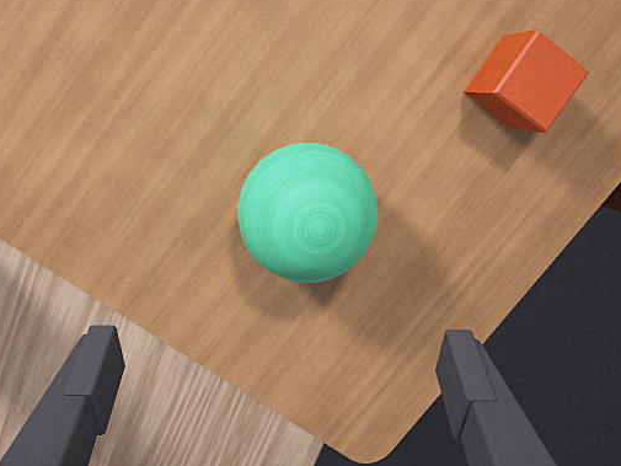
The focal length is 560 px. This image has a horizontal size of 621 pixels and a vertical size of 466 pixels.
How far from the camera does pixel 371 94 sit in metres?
0.291

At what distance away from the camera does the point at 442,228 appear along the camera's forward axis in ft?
1.040

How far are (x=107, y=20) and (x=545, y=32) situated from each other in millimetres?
225

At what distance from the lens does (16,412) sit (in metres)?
0.304

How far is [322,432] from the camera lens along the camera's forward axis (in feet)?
1.107

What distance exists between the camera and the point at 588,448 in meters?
1.519

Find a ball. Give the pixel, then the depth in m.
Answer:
[308,212], 0.233 m

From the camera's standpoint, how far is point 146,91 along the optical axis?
0.272 m

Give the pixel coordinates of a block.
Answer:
(526, 81)

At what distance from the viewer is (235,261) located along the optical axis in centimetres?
30.2

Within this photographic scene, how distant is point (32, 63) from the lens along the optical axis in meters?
0.259

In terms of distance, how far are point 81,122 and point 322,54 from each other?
12.6cm

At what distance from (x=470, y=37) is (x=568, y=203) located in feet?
0.367

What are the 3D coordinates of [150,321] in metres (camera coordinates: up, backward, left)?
(-0.049, -0.302, 0.088)

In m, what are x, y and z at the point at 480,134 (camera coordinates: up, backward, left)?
(0.054, -0.307, -0.092)

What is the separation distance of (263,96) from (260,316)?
0.121 meters
